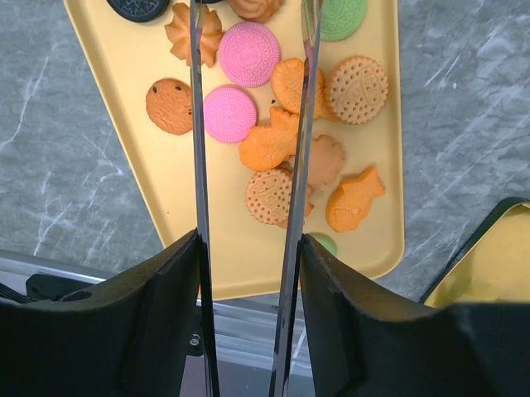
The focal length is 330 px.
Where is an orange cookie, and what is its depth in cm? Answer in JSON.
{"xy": [349, 204], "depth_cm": 27.5}
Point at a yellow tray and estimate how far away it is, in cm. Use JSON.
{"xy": [127, 54], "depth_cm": 24.2}
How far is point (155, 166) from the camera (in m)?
0.28
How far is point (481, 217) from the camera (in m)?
0.30
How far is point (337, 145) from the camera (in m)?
0.26
